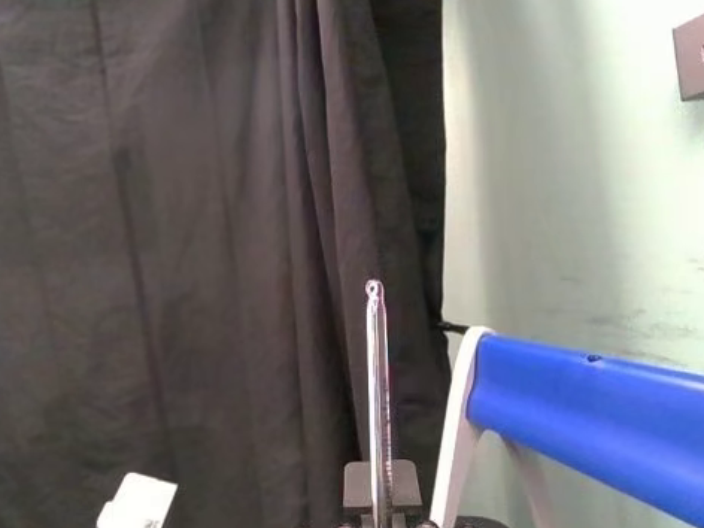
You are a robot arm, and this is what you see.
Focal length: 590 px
The spot at pixel (592, 446) has a depth from the camera of 14 inches.
The spot at pixel (351, 345) has a depth from the camera of 35 inches.
Out of the spot at pixel (445, 308) and the spot at pixel (18, 154), the one further from the camera is the spot at pixel (445, 308).
From where the picture was taken, the spot at pixel (464, 237) is about 51 inches away.
